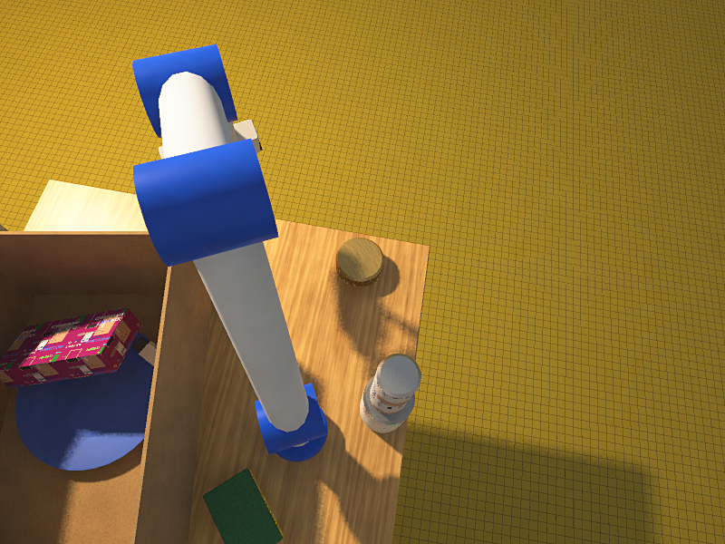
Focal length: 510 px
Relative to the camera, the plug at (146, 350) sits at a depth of 0.787 m.
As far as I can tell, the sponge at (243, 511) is 0.717 m from the camera.
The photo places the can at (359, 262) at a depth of 0.878 m.
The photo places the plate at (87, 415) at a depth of 0.780 m.
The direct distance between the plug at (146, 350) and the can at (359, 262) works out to 0.370 m.
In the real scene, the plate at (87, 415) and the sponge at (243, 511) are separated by 0.288 m, point to point.
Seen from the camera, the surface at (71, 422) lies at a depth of 0.775 m.
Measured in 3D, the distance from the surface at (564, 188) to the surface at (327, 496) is 1.542 m.
